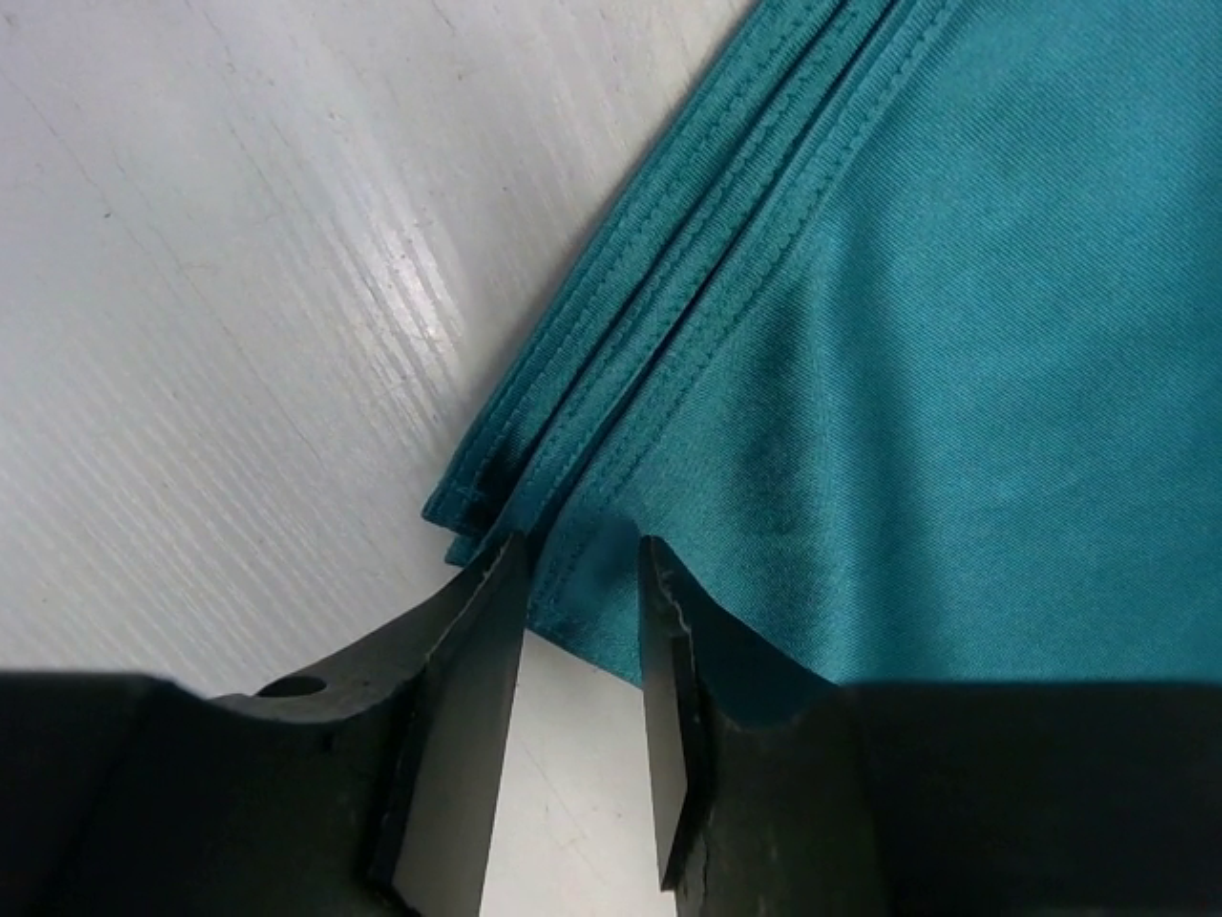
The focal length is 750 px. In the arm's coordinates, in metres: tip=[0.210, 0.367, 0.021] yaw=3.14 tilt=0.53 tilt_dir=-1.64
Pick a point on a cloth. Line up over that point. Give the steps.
Cloth: pixel (881, 348)
Where the gripper would land: (580, 547)
Gap right in the image ≈ 0.057 m
Gap up in the image ≈ 0.041 m
Image right, in the arm's axes = (cos(yaw), sin(yaw)) = (cos(3.14), sin(3.14)) = (-1.000, 0.002)
Image up, in the arm's axes = (-sin(yaw), cos(yaw)) = (-0.002, -1.000)
Move = gap right · image right + gap up · image up = 0.057 · (-1.000, 0.002) + 0.041 · (-0.002, -1.000) = (-0.057, -0.041) m
New position = tip + move = (0.210, 0.367) + (-0.057, -0.041) = (0.153, 0.326) m
Length of the move = √((-0.057)² + (-0.041)²) = 0.070 m
Already lined up (within 0.02 m)? 0.070 ≥ 0.02, so no
